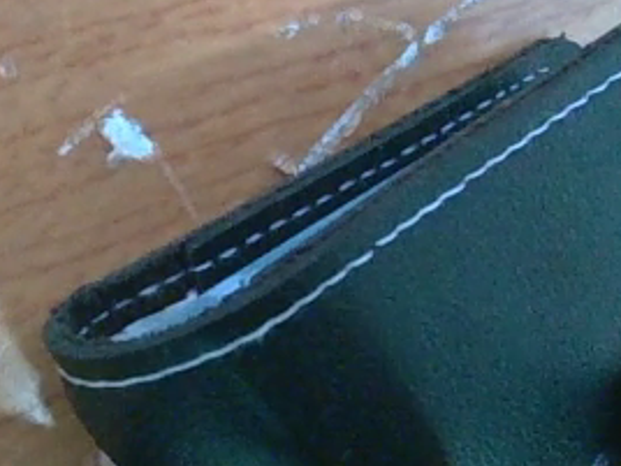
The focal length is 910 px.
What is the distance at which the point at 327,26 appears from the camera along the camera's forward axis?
96 mm

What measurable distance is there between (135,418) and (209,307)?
0.040ft

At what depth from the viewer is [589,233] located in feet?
0.321

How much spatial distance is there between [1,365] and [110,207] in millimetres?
18

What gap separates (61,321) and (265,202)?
0.077ft

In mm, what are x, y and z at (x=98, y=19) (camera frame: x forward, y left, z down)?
(82, 19, -20)

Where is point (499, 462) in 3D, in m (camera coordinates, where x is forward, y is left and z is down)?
(0.099, -0.020, 0.025)

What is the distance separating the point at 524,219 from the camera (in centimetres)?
9.1

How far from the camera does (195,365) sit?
0.243ft

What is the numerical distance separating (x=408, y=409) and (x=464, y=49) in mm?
44

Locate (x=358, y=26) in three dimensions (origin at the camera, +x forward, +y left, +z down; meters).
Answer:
(0.098, -0.005, -0.022)

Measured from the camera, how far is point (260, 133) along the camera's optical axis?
0.095m

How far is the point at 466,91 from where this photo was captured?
104 millimetres

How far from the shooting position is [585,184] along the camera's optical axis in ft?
0.313

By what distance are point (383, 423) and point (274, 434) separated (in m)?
0.012

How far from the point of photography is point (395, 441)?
0.290 ft

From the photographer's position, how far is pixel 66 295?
0.284ft
